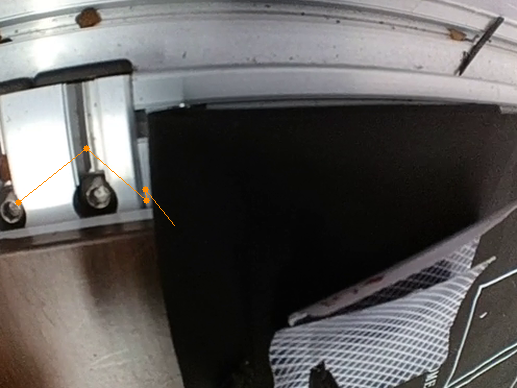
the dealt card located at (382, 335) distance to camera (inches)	4.1
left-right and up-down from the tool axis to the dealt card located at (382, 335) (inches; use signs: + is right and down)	(1.3, -0.2)
